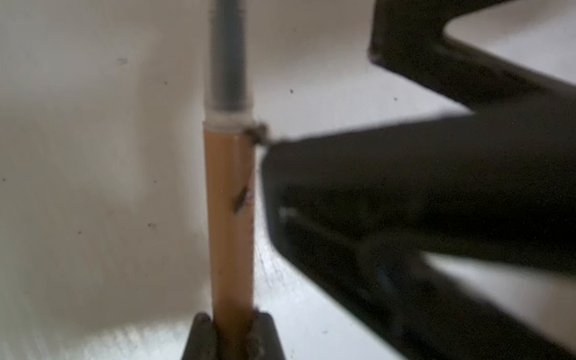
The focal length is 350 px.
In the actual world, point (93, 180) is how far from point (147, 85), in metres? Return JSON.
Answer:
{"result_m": 0.030}
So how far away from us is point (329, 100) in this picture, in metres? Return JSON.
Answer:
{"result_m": 0.115}
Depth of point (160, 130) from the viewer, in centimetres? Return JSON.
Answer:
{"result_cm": 9.9}
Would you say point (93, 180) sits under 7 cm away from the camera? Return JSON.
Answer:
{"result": false}
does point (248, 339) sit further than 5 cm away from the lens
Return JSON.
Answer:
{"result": true}
